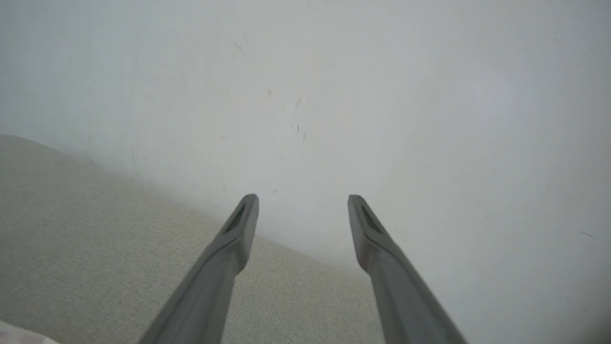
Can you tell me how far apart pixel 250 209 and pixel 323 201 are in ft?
1.478

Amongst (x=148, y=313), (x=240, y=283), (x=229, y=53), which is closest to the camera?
(x=148, y=313)

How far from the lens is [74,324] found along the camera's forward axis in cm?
22.6

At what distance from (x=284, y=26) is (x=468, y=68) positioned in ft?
1.165

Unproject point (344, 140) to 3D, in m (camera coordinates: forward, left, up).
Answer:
(0.498, -0.081, 0.107)

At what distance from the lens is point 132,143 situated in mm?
557

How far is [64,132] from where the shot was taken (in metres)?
0.570

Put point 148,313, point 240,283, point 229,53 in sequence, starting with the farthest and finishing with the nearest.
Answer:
point 229,53 → point 240,283 → point 148,313

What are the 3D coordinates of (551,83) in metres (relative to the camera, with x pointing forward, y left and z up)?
(0.417, -0.459, 0.202)

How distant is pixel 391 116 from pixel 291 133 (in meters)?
0.207

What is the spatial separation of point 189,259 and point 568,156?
0.747 metres

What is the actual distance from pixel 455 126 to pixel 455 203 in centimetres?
16.6

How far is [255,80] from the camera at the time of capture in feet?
1.581

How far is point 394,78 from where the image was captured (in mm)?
451

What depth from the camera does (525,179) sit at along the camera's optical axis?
47.8 cm

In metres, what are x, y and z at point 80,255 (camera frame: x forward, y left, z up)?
(0.311, 0.310, -0.089)

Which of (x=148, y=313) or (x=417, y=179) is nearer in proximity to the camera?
(x=148, y=313)

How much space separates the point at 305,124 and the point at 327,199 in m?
0.174

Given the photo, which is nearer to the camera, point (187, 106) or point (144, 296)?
point (144, 296)

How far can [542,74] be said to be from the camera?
1.358 ft

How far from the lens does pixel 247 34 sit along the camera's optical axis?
45.7cm

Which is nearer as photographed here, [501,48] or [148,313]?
[148,313]

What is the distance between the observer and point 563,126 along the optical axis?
0.437 meters
